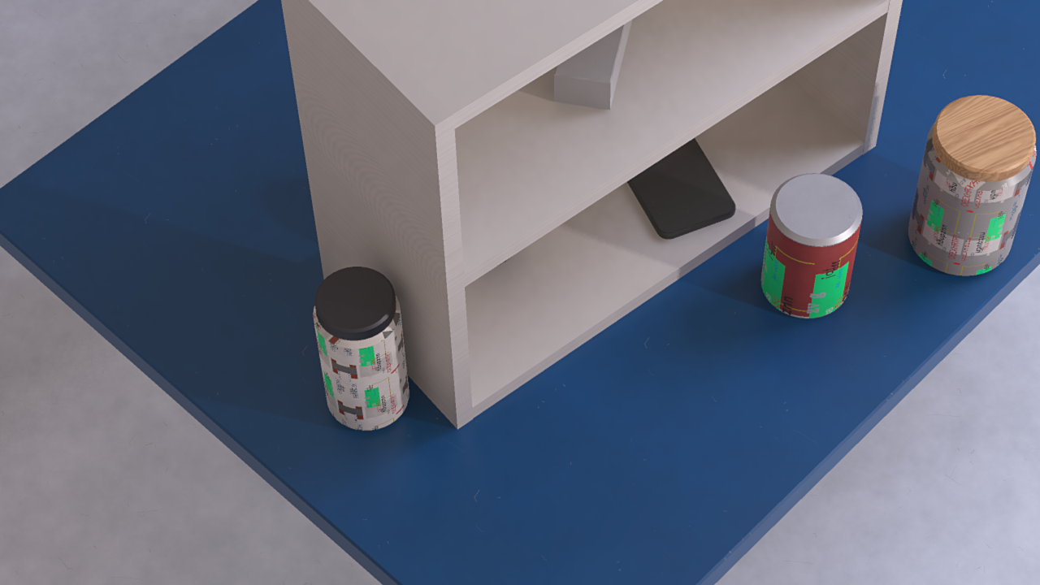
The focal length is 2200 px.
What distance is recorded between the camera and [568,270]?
1.85 metres

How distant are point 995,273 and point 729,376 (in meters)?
0.25

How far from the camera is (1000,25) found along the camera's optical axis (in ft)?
6.65

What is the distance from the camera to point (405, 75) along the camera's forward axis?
1.50 metres

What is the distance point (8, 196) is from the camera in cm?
193.0

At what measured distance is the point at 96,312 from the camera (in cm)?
185.7

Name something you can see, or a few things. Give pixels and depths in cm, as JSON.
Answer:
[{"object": "jar", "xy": [972, 185], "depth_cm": 176.2}]

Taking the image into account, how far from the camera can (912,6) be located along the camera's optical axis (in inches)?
80.35

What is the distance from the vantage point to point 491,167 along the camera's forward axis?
5.524 feet

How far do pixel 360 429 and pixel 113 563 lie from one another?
2.471ft

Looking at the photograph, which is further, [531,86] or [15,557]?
[15,557]

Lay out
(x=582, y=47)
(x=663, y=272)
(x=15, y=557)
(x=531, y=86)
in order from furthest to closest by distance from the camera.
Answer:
(x=15, y=557) > (x=663, y=272) > (x=531, y=86) > (x=582, y=47)

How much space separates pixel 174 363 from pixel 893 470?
3.207 feet

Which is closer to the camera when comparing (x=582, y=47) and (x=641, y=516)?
(x=582, y=47)

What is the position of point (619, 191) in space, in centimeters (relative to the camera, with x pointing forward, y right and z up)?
(190.2, 8.6, 8.7)

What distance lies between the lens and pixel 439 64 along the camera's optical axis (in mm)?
1500

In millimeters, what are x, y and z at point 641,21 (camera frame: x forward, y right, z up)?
(1767, 98, 218)

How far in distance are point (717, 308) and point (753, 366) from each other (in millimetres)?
64
